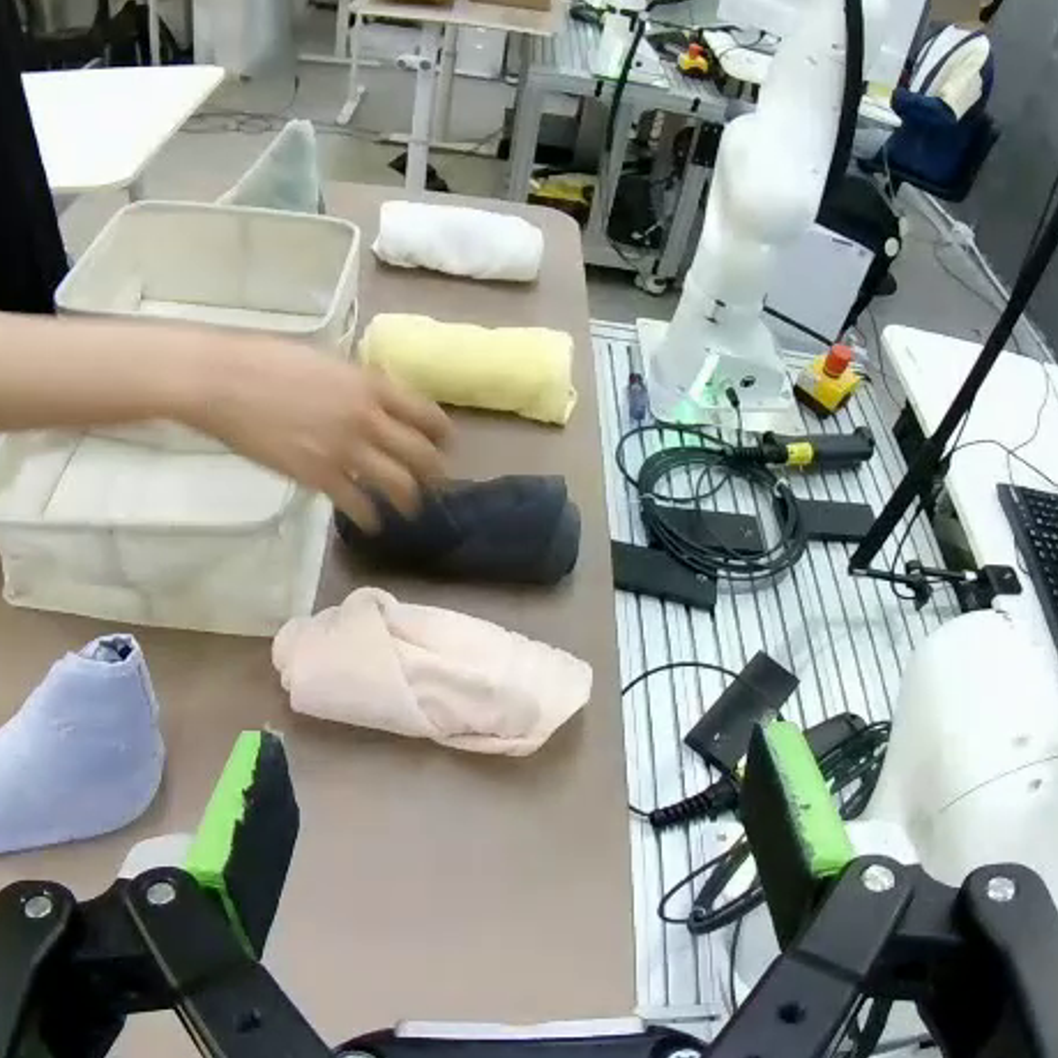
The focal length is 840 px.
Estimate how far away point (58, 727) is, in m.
0.469
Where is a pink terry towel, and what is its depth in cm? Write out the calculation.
Position in the image: (450, 678)
Endpoints: (278, 637), (579, 705)
Apparent size = sqrt((579 - 278)^2 + (705 - 637)^2) = 309 px
Real size: about 23.7 cm
Distance from the camera = focal length * real size / apparent size = 840 * 23.7 / 309 = 64.4 cm
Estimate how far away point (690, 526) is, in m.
0.977
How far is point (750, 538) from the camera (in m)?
0.983
